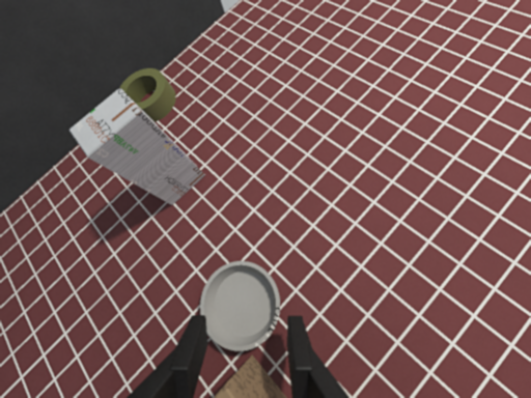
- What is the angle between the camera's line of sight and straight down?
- 22 degrees
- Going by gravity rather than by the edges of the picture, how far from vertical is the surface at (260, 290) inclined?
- 90 degrees
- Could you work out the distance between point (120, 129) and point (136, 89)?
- 143 millimeters
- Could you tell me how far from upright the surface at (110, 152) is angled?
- 0 degrees
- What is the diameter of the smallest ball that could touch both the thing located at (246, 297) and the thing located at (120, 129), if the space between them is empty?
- 71 millimeters
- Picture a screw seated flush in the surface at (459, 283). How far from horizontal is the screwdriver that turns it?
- 90 degrees
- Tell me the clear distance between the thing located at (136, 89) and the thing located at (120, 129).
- 57 millimeters
